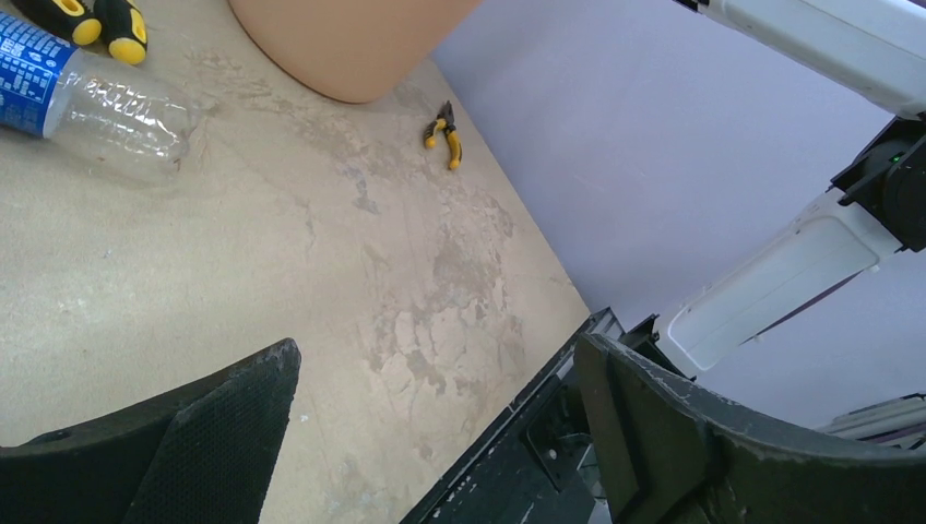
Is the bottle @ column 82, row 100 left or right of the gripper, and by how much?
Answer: 203 mm left.
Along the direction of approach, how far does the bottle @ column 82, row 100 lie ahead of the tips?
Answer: 154 mm forward.
